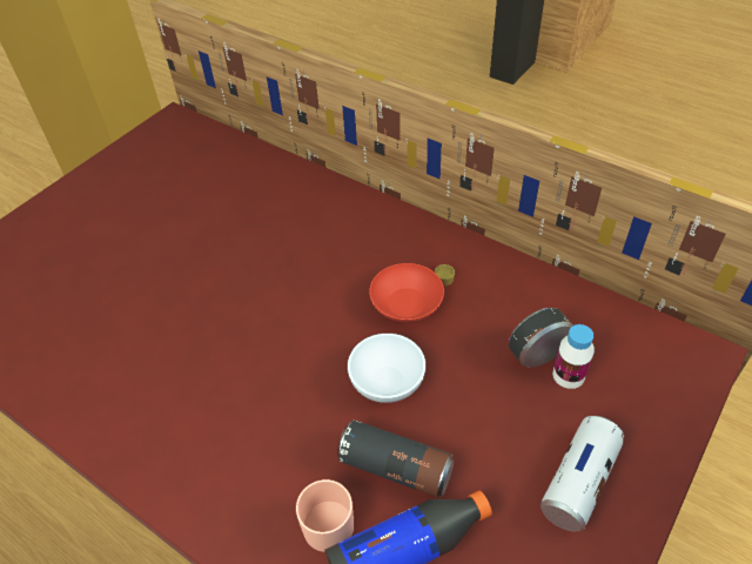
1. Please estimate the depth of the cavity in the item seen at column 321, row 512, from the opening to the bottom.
0.051 m.
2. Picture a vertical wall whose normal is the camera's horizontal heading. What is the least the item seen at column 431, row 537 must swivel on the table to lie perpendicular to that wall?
67 degrees.
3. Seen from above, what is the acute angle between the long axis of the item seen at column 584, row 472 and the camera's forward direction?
35 degrees.
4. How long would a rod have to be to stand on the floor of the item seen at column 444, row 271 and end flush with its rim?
0.013 m.
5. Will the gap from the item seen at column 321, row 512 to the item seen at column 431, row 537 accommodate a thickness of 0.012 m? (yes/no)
No.
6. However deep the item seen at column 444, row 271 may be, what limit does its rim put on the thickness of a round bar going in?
0.028 m.
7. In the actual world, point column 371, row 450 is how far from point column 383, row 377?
0.143 m.
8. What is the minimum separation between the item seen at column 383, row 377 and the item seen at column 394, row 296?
0.034 m.
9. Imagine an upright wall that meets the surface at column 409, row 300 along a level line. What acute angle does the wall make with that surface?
90 degrees.
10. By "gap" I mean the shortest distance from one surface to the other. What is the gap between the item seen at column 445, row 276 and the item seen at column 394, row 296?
0.009 m.
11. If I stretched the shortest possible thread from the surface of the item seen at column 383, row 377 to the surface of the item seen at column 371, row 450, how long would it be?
0.037 m.
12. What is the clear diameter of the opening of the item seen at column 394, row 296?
0.105 m.
